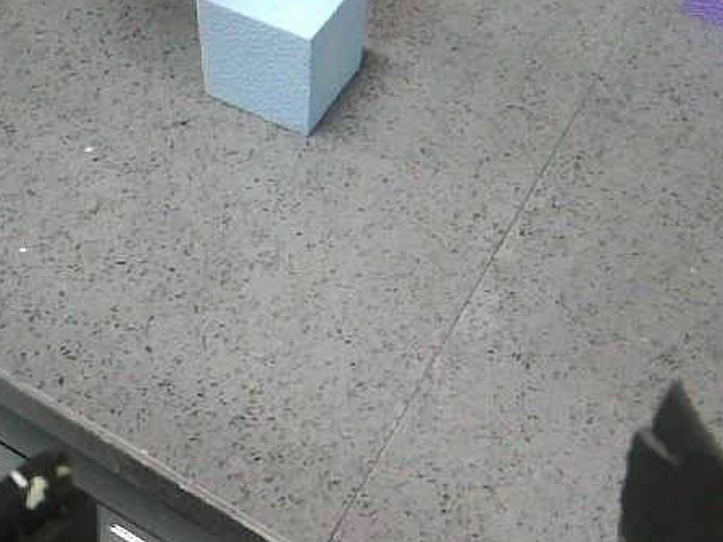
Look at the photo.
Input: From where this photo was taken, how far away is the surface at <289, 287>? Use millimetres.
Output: ~344 mm.
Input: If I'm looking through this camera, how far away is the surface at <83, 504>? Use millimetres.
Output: ~111 mm.
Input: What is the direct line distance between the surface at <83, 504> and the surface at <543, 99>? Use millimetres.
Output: ~365 mm.
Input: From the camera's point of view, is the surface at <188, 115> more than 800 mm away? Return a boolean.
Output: False
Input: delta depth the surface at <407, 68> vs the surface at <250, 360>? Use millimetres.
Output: ~110 mm.
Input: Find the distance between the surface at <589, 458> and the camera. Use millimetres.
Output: ~311 mm.
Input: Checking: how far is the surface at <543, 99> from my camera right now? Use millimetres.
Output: ~427 mm.
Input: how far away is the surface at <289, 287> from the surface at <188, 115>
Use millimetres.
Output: ~115 mm.
